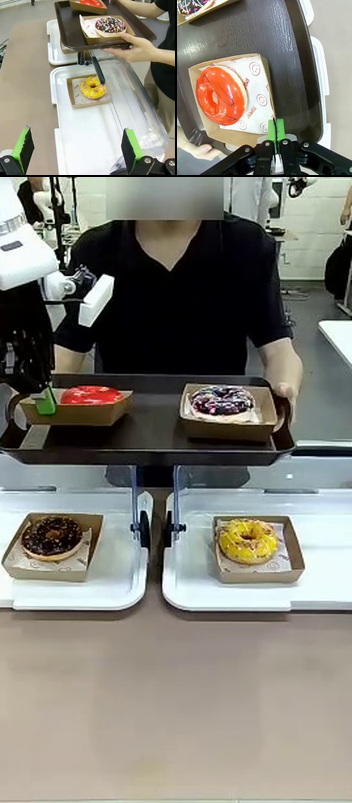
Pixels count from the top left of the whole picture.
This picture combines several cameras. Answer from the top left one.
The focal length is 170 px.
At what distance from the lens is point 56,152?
43.7 centimetres

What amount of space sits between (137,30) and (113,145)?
1.272 feet

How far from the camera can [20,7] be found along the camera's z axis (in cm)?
349.6

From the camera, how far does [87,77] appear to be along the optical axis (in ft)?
2.09

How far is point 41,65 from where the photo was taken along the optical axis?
726mm

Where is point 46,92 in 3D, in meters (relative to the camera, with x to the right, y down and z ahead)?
(-0.154, 0.018, 0.619)

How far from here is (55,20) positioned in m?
0.99

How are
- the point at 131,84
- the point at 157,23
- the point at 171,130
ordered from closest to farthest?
1. the point at 131,84
2. the point at 171,130
3. the point at 157,23

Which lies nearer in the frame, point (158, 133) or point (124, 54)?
point (158, 133)

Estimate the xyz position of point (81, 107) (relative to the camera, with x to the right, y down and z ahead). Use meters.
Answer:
(-0.021, 0.067, 0.562)

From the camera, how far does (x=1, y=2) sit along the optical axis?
11.262 feet

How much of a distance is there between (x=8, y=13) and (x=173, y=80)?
3787mm

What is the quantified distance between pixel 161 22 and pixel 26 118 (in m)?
3.28

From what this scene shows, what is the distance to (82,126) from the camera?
0.52 meters

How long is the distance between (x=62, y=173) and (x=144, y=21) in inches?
126.46

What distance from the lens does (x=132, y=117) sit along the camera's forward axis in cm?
53.9

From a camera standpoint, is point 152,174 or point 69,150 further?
point 69,150
